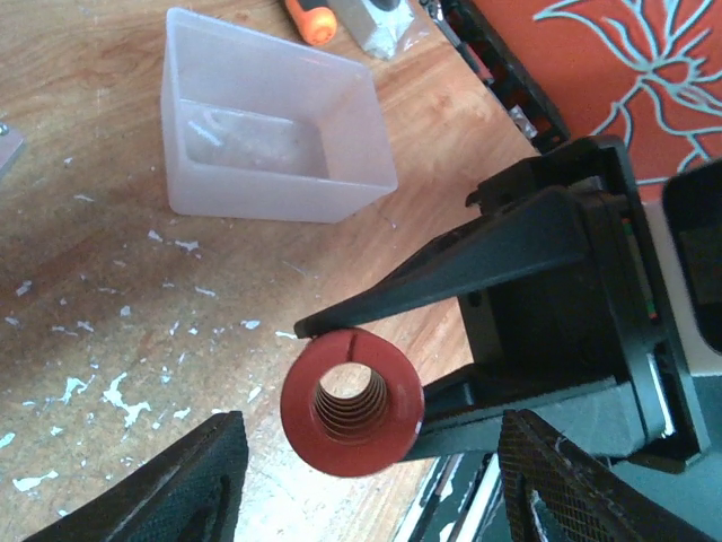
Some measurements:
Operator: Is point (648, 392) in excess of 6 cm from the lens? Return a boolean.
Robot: True
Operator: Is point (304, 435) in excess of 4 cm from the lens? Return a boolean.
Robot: True
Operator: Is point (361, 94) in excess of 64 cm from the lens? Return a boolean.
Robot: False
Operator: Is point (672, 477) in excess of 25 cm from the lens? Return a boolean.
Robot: True
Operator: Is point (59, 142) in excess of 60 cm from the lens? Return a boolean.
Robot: False
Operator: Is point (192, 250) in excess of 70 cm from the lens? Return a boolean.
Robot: False
